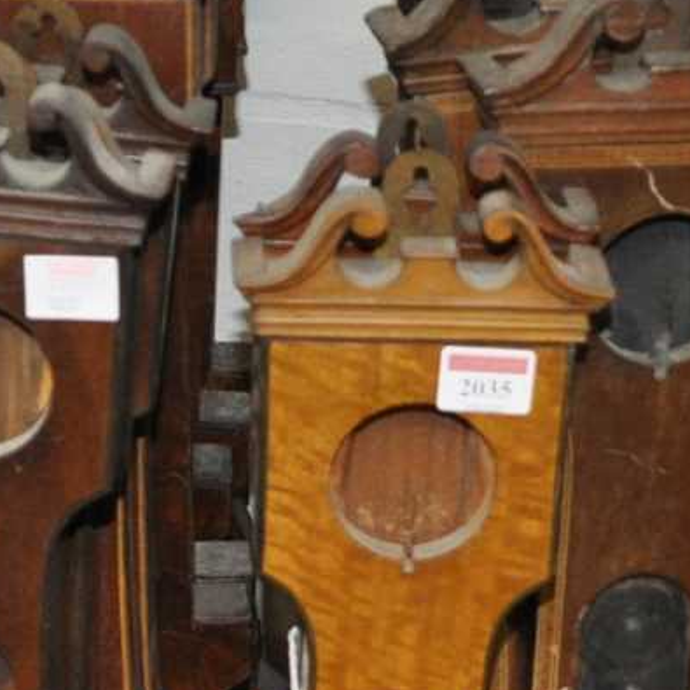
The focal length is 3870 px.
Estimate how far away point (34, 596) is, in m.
2.024
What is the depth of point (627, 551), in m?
2.157
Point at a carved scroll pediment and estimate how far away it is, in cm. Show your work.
Pixel: (416, 205)
Edges: (243, 215), (594, 210)
Apparent size = sqrt((594 - 243)^2 + (215 - 210)^2) = 351 px
Actual size ≈ 17.6 cm
Distance from the camera = focal length * actual size / apparent size = 3870 * 17.6 / 351 = 194.1 cm
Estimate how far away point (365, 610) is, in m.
1.967
